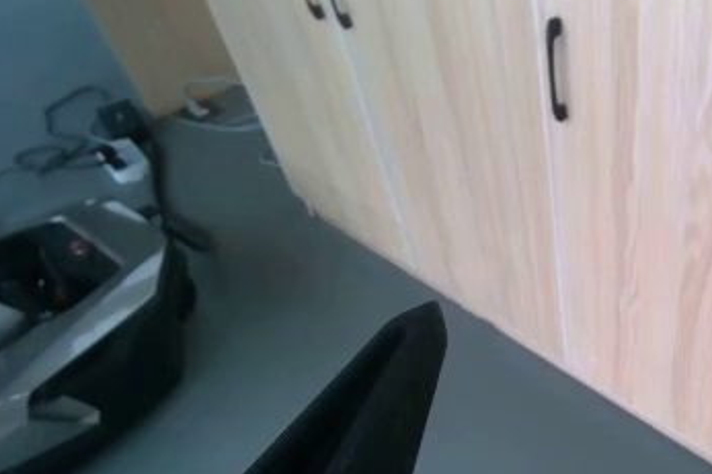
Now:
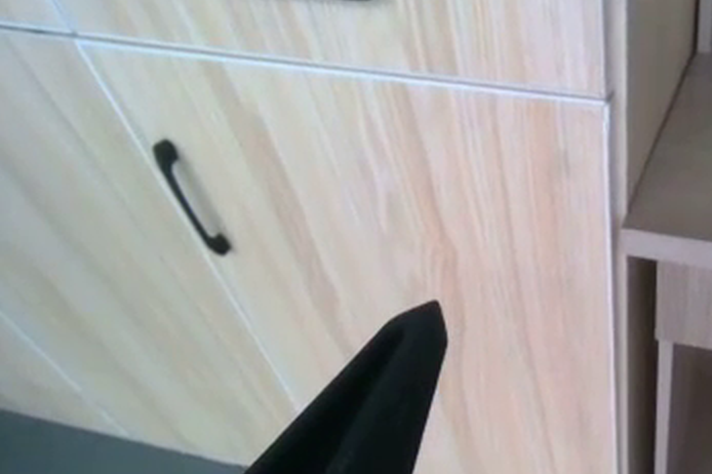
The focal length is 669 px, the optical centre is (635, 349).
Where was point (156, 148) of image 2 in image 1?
[548, 23]
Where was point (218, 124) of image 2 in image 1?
[603, 10]
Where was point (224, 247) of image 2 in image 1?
[563, 116]
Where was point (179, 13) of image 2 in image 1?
out of view
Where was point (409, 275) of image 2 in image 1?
[700, 171]
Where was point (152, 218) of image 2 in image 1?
[519, 81]
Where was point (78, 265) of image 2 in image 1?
[447, 112]
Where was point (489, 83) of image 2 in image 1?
out of view
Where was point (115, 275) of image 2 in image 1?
[469, 125]
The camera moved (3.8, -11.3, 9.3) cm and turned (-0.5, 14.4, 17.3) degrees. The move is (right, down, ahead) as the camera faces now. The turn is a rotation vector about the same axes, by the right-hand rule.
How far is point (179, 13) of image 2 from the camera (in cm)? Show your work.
Match in image 1: out of view, so can't triangulate
Depth: about 45.0 cm
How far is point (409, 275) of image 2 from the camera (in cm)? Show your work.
Match in image 1: (700, 171)
Lens distortion: small
With the camera's turn undone = (700, 171) rotated by (0.5, -14.4, -17.3) degrees = (475, 176)
Disparity in y = 176 - 275 = -99 px
Pixels from centre = 176 - 349 = -173 px
Depth = (focal length * move down - pixels from centre * move ahead) / disparity = (669 * (-11.3) - (-173) * 9.3) / (-99) = (-7559.7 - (-1608.9)) / (-99) = -5950.8 / (-99) = 60.1 cm
